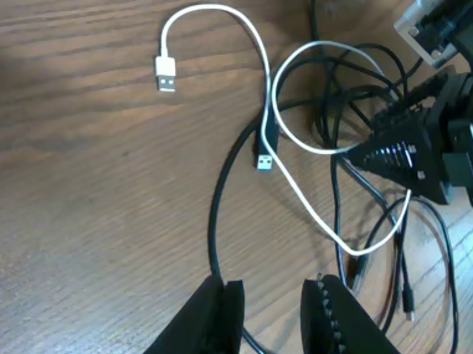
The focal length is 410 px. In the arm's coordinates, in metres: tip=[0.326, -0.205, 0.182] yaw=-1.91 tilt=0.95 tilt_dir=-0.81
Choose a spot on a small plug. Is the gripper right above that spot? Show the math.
Small plug: at (168, 72)
Going straight down, the gripper lands at: (105, 300)
Gap right in the picture ≈ 0.020 m
Gap up in the picture ≈ 0.162 m
Picture right, in the arm's axes = (cos(yaw), sin(yaw)) = (cos(-1.91), sin(-1.91)) = (-0.333, -0.943)
Picture up, in the arm's axes = (-sin(yaw), cos(yaw)) = (0.943, -0.333)
Move = gap right * picture right + gap up * picture up = 0.020 * (-0.333, -0.943) + 0.162 * (0.943, -0.333) = (0.146, -0.073) m
Target = tip + move = (0.326, -0.205) + (0.146, -0.073) = (0.472, -0.278) m
Distance to move = sqrt(0.146^2 + (-0.073)^2) = 0.163 m
Lined up (within 0.02 m)? 0.163 >= 0.02, so no
